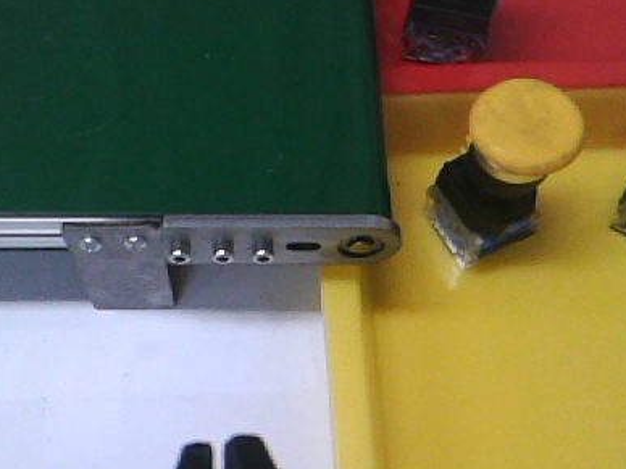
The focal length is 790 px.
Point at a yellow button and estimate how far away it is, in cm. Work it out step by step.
Pixel: (523, 123)
Edge pixels: (479, 153), (572, 101)
Span in pixels = sqrt((572 - 479)^2 + (153 - 101)^2) = 107 px
Physical span ≈ 3.7 cm
Depth = focal length * physical span / span in pixels = 790 * 3.7 / 107 = 27.3 cm
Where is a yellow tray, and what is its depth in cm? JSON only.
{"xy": [534, 402], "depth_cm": 30.3}
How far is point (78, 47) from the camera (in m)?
0.30
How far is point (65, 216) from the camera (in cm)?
26.7
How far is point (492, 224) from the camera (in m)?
0.30
